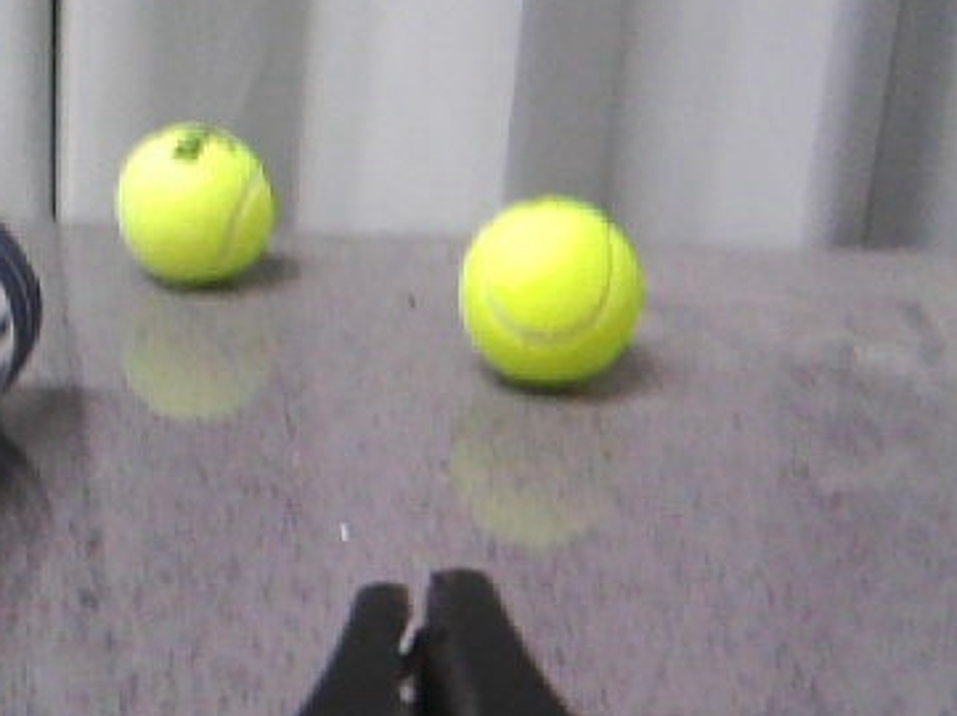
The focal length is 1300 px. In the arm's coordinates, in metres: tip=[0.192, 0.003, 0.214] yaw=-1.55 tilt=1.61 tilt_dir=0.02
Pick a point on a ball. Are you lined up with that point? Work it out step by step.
Ball: pixel (550, 277)
Spot straight below the gripper: below the image
Gap right in the image ≈ 0.037 m
Gap up in the image ≈ 0.341 m
Image right, in the arm's axes = (cos(yaw), sin(yaw)) = (cos(-1.55), sin(-1.55)) = (0.021, -1.000)
Image up, in the arm's axes = (-sin(yaw), cos(yaw)) = (1.000, 0.021)
Move = gap right * image right + gap up * image up = 0.037 * (0.021, -1.000) + 0.341 * (1.000, 0.021) = (0.342, -0.030) m
New position = tip + move = (0.192, 0.003) + (0.342, -0.030) = (0.534, -0.027) m
Distance to move = sqrt(0.342^2 + (-0.030)^2) = 0.343 m
Lined up (within 0.02 m)? 0.343 >= 0.02, so no
